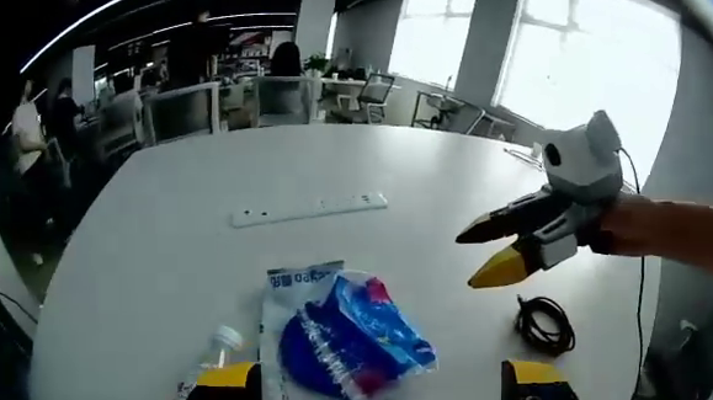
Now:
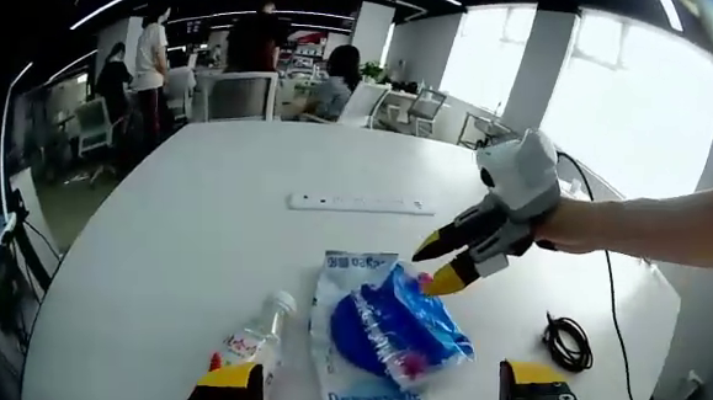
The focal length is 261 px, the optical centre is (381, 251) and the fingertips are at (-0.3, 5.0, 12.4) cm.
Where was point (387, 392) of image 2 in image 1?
out of view
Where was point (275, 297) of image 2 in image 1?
[219, 334]
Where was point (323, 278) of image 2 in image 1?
[268, 301]
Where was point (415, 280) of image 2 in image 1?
[363, 288]
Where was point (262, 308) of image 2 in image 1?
[210, 346]
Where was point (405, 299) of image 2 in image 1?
[351, 312]
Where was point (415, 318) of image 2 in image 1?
[363, 332]
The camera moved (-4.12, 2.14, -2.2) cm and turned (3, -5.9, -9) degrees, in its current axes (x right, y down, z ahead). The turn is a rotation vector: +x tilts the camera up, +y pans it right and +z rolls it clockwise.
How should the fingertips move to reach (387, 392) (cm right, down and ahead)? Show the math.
Same point in image 1: out of view, so can't triangulate
Depth ~ 21.8 cm
Right of the camera ~ 0.5 cm
Down from the camera ~ 13.1 cm
From the fingertips = (right, down, depth) - fingertips = (0.5, 13.1, 21.8) - (-0.3, 5.0, 12.4) = (0.8, 8.1, 9.4) cm
Would the fingertips close on that exact spot? no
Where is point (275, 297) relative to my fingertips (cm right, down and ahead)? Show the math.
Same point in image 1: (219, 334)
Lens distortion: too large to triangulate
Depth ~ 23.5 cm
Right of the camera ~ -10.3 cm
Down from the camera ~ 4.4 cm
From the fingertips = (right, down, depth) - fingertips = (-10.3, 4.4, 23.5) - (-0.3, 5.0, 12.4) = (-10.0, -0.6, 11.1) cm
Would the fingertips close on that exact spot? no
